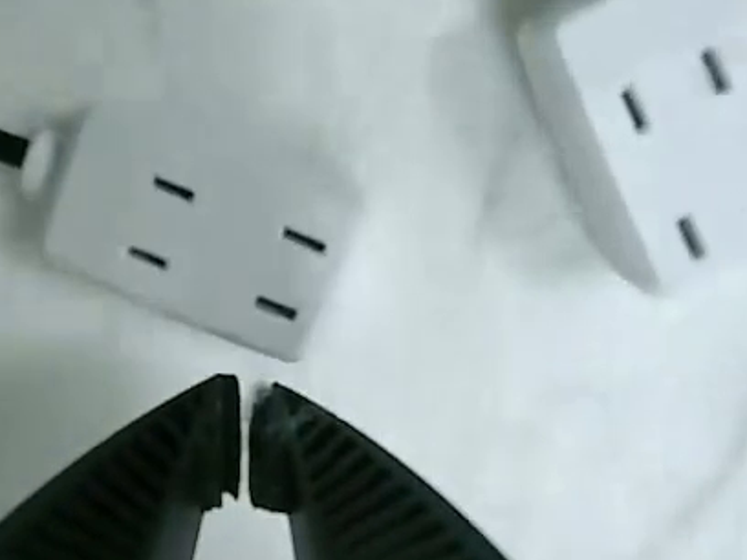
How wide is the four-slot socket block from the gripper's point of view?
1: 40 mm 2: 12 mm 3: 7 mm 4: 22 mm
1
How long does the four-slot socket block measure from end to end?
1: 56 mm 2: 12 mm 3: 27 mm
1
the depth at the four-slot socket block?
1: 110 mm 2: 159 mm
2
